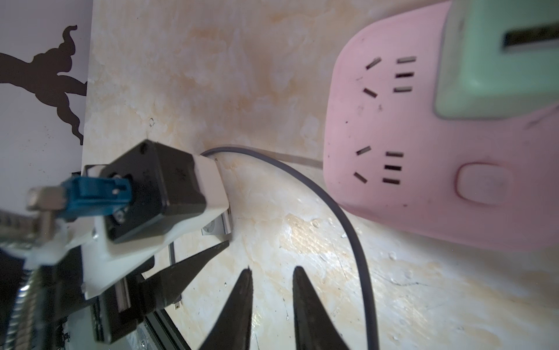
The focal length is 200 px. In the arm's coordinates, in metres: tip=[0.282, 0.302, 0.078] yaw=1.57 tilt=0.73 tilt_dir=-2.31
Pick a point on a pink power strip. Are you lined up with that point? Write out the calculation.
Pink power strip: pixel (461, 181)
Going straight down, the gripper lands at: (320, 240)
Gap right in the picture ≈ 0.072 m
Gap up in the picture ≈ 0.046 m
Picture right, in the arm's axes = (cos(yaw), sin(yaw)) = (cos(1.57), sin(1.57)) = (0.001, 1.000)
Picture up, in the arm's axes = (-sin(yaw), cos(yaw)) = (-1.000, 0.001)
Move = gap right · picture right + gap up · picture up = 0.072 · (0.001, 1.000) + 0.046 · (-1.000, 0.001) = (-0.046, 0.072) m
Goal = tip + move = (0.282, 0.302) + (-0.046, 0.072) = (0.236, 0.374) m
Length of the move = √((-0.046)² + 0.072²) = 0.085 m
Lined up (within 0.02 m)? 0.085 ≥ 0.02, so no
